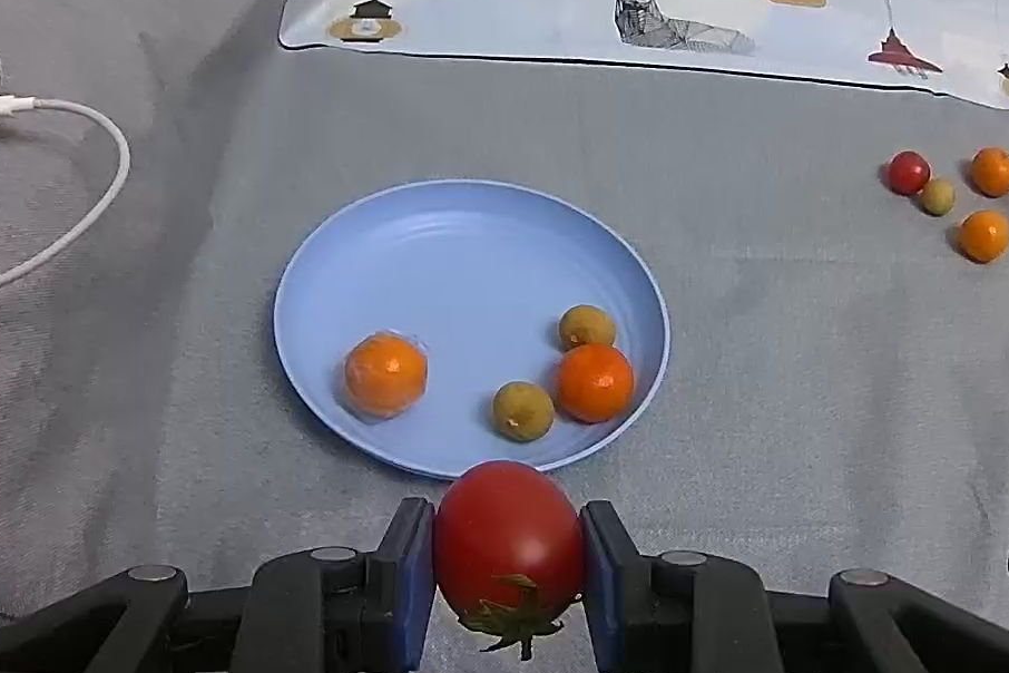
- Suppose both were swapped for identical balls at the same spots. Which ball would appear larger, the red tomato @ (508, 547) or the orange @ (594, 386)?
A. the red tomato
B. the orange
- A
- Would the red tomato @ (508, 547) take up more of the picture if it were relocated to the orange @ (594, 386)'s position?
A. no
B. yes
- A
